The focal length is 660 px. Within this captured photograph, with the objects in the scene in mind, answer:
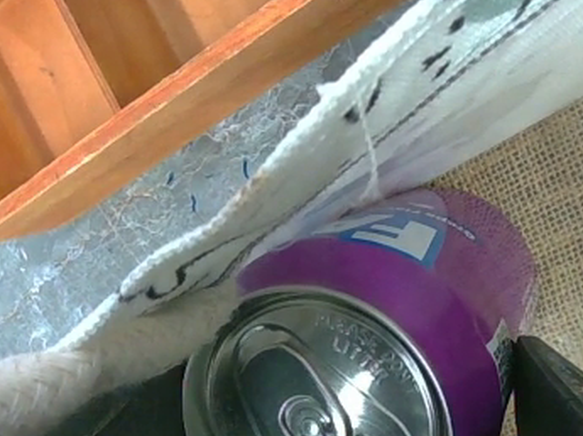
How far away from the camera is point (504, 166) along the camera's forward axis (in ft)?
0.67

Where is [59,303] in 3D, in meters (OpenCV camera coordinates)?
(-0.102, 0.038, 0.304)

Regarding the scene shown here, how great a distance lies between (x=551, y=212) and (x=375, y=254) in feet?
0.33

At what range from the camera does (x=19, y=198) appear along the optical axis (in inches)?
9.24

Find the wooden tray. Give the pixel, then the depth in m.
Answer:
(73, 12), 0.212 m

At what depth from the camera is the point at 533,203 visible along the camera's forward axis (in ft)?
0.66

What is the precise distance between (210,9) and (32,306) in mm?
161

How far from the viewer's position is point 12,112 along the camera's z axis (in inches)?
11.17

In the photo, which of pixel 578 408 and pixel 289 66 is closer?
pixel 578 408

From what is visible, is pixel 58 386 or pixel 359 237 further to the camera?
pixel 359 237

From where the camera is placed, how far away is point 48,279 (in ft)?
1.00

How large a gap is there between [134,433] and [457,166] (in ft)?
0.46

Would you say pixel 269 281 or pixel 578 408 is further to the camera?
pixel 269 281

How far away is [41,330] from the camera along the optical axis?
313 mm

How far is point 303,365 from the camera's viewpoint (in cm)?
11.9

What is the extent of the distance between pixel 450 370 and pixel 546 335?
0.360 ft

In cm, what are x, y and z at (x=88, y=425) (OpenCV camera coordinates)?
(-2.8, 2.9, 9.5)

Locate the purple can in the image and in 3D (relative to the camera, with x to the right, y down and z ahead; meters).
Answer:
[367,369], at (0.014, 0.027, 0.115)

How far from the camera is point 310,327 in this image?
0.12 meters
